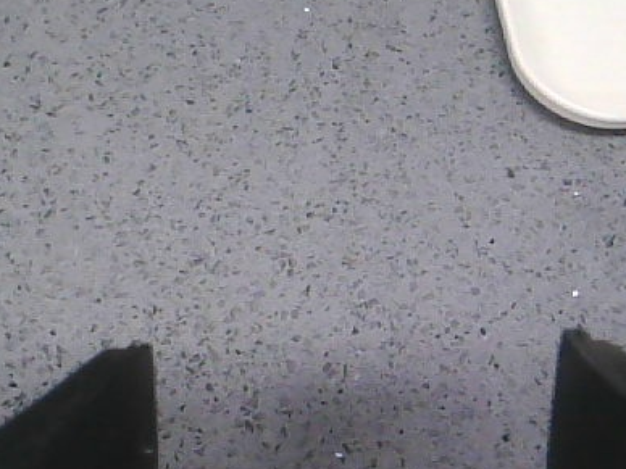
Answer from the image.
[request] What's the depth of the point at x=58, y=411 in this frame? Give it in m. Just the number.
[reply] 0.091
[request] What's the z-distance of the point at x=463, y=170 from the camera? Give it in m. Just the number.
[reply] 0.272
[request] Where along the depth axis is the point at x=125, y=34, counting from the camera? Give it in m. Just the number.
[reply] 0.288
